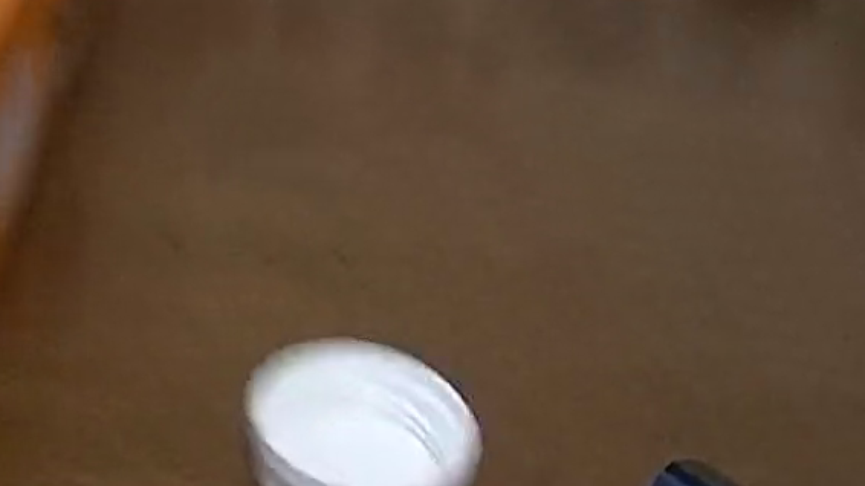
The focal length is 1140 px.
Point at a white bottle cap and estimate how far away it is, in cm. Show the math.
Position in the image: (367, 445)
Endpoints: (252, 444), (479, 444)
Apparent span = 479 - 252 = 227 px
True span ≈ 4.2 cm
Distance = focal length * true span / apparent span = 1140 * 4.2 / 227 = 21.1 cm
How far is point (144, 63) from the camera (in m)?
0.368
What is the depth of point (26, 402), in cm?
22.3
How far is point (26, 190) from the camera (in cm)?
28.4
